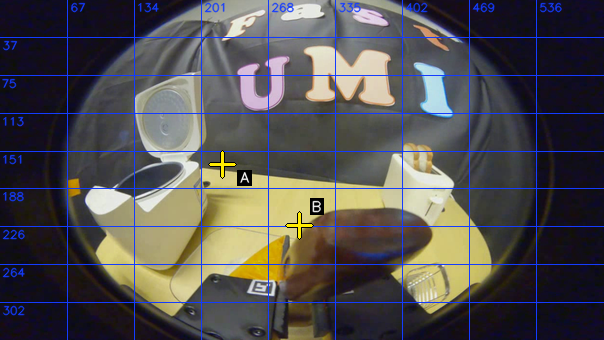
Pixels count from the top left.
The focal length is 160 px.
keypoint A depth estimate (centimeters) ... 79.3
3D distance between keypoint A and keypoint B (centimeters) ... 64.1
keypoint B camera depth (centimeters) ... 36.7
